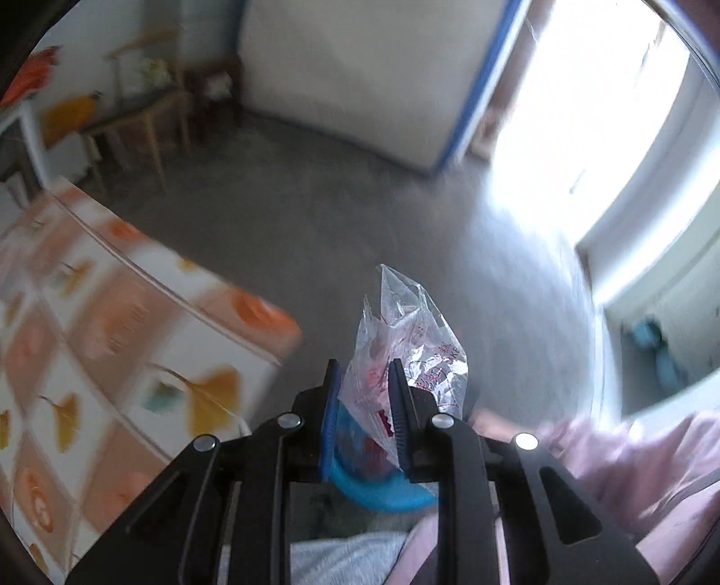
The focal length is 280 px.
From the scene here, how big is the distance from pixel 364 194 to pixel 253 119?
1.01 meters

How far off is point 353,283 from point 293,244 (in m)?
0.24

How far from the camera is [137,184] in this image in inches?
35.65

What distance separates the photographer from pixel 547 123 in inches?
64.14

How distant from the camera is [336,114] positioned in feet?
3.89

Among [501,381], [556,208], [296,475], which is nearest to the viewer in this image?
[296,475]

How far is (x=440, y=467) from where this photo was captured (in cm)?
6.4

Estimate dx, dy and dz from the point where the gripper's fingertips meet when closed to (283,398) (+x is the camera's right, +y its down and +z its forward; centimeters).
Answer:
(-18.3, 19.1, 48.3)

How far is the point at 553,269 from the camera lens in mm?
1102

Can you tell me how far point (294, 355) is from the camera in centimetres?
67.5

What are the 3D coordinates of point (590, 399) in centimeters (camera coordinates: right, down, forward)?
(89.9, 37.9, 75.7)

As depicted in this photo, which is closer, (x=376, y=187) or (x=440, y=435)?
(x=440, y=435)

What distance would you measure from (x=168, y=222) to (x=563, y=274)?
5.756 feet

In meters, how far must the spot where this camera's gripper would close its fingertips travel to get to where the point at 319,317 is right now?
0.63

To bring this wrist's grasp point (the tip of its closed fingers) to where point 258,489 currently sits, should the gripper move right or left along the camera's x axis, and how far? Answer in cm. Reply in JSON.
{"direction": "left", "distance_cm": 2.3}

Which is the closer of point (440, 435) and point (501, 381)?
point (440, 435)

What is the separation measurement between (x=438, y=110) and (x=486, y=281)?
0.78 metres

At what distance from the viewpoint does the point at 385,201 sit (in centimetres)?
107.0

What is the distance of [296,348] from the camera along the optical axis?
2.252 feet

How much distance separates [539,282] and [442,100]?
2.950ft

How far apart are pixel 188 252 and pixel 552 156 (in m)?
2.81

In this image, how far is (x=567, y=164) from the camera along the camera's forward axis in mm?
1771

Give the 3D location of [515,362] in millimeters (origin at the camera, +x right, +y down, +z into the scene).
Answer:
(503, 191, 785)

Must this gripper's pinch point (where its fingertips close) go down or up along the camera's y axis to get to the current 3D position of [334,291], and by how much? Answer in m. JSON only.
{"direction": "up", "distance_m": 0.068}

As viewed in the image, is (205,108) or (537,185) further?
(537,185)

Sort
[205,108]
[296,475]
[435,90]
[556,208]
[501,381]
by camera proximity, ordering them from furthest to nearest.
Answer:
1. [556,208]
2. [205,108]
3. [435,90]
4. [501,381]
5. [296,475]

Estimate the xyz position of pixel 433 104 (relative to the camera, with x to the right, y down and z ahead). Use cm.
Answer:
(31.9, -87.8, 96.0)
